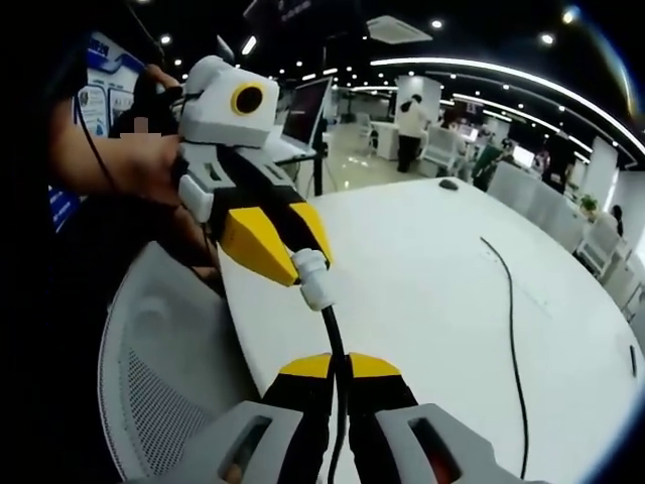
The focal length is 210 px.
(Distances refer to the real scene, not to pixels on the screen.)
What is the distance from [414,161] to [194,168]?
158.74 inches

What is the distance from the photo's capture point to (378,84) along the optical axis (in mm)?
4576

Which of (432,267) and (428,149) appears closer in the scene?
(432,267)

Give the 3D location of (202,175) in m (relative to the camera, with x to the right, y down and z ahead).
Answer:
(-0.079, -0.045, 0.106)

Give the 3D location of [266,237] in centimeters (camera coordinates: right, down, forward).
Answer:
(-3.3, -0.7, 10.3)

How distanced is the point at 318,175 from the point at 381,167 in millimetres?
3101

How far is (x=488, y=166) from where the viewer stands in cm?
184.5

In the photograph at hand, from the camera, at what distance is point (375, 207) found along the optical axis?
64.6 centimetres

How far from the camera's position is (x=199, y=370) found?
0.208 meters

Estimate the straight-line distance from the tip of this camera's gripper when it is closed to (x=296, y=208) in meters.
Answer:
0.093

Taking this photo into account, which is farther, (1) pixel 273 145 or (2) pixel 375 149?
(2) pixel 375 149

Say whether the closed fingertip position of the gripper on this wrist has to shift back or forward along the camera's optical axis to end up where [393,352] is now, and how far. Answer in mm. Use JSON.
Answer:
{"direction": "forward", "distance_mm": 156}

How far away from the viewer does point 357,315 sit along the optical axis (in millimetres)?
337

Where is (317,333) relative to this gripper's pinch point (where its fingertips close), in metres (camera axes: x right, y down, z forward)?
(-0.025, 0.064, 0.182)

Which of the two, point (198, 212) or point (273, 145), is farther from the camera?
point (273, 145)

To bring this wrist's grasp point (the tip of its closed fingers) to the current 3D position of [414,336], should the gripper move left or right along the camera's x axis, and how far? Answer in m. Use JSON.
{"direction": "right", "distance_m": 0.128}

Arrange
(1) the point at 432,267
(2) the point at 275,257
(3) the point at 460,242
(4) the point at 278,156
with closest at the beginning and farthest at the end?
(2) the point at 275,257 → (1) the point at 432,267 → (3) the point at 460,242 → (4) the point at 278,156

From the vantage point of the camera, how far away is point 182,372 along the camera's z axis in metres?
0.182

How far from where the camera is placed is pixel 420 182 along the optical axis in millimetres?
884

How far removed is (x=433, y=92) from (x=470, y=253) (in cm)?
590.2

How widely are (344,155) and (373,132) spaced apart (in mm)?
824

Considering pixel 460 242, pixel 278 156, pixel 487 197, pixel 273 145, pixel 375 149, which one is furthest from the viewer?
pixel 375 149

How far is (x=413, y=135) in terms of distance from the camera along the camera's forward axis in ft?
9.404

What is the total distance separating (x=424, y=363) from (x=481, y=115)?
371.7 centimetres

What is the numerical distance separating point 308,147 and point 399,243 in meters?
0.374

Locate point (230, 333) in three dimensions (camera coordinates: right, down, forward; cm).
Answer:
(-16.9, 13.7, 30.7)

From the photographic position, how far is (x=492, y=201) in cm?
81.8
